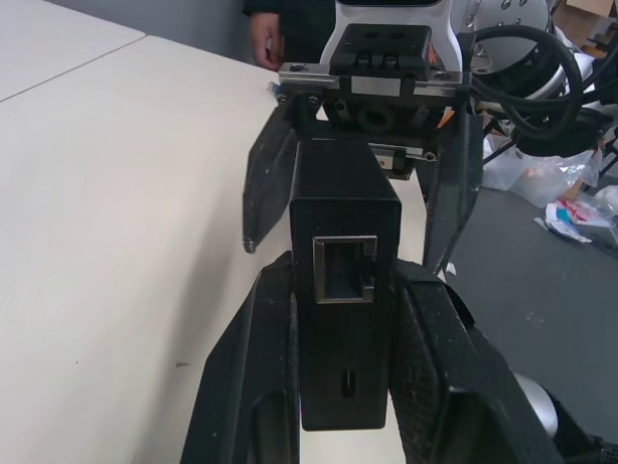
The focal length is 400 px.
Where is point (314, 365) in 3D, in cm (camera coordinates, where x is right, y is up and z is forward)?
(0.1, -2.9, 8.5)

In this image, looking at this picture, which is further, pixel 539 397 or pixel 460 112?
pixel 539 397

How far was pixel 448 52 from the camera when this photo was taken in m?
0.158

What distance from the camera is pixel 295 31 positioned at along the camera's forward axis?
2.770 feet

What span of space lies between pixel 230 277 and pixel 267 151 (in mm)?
143

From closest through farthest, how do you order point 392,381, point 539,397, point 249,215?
1. point 392,381
2. point 249,215
3. point 539,397

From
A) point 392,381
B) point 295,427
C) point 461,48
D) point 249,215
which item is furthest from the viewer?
point 461,48

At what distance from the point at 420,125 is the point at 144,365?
17.5 centimetres

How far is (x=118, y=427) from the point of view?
17.5 centimetres

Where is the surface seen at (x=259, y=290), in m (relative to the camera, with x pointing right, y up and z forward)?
(-0.010, -0.012, 0.080)

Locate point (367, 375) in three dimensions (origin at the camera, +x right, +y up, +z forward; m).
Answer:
(0.013, -0.031, 0.085)

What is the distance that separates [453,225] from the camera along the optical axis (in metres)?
0.117

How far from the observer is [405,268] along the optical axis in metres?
0.085

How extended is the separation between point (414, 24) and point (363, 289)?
12.1 cm

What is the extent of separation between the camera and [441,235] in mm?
117

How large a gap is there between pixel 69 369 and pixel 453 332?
0.633 feet

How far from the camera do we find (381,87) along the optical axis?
0.487ft

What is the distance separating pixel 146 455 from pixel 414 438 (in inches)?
5.76

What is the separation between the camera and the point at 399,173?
17.3cm

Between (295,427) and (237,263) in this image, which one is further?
(237,263)

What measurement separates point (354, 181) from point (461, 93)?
0.083 metres

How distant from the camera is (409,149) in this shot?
0.161m

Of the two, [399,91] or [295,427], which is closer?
[295,427]
